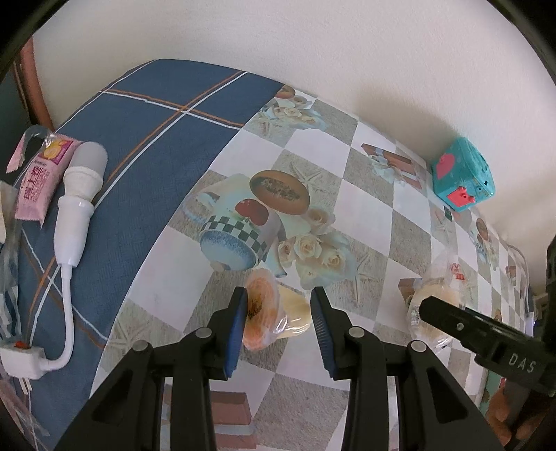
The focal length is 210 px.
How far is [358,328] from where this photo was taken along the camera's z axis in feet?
0.257

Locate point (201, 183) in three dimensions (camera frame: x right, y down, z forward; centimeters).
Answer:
(-6.2, -4.6, 16.5)

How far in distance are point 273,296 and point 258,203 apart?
0.284 ft

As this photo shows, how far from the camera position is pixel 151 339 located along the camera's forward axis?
0.112 metres

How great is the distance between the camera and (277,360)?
0.417 feet

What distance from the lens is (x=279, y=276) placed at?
151 mm

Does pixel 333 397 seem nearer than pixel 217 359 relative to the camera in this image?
No

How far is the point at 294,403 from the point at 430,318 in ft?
0.368

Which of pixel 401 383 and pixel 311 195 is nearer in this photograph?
pixel 401 383

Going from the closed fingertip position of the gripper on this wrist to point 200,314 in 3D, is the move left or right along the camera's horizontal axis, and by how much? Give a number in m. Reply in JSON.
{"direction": "left", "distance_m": 0.050}

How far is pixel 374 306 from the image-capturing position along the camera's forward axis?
0.520 ft

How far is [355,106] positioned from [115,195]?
1.065 ft

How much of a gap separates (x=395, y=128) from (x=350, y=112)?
0.250 feet

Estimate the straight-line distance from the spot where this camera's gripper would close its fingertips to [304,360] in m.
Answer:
0.054

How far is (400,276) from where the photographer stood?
6.94 inches

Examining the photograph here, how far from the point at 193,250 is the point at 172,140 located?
118mm

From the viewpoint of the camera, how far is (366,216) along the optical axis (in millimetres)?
192

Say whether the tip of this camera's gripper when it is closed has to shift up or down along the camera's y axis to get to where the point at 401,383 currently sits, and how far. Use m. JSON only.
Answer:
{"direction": "down", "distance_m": 0.019}

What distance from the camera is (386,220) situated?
197mm

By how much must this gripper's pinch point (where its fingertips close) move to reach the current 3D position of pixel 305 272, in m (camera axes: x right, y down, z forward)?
(0.021, -0.010, 0.026)

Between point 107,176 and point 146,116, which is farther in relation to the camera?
point 146,116

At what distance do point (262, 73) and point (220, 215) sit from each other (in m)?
0.263

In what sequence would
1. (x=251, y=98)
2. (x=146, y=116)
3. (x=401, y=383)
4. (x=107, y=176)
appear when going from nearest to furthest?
(x=401, y=383) < (x=107, y=176) < (x=146, y=116) < (x=251, y=98)

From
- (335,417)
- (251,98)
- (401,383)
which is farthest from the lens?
(251,98)

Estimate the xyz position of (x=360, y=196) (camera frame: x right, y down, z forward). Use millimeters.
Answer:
(84, -43, 201)

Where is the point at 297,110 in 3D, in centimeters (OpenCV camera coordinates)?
(2.6, -16.3, 23.4)

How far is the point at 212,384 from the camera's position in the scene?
111 mm
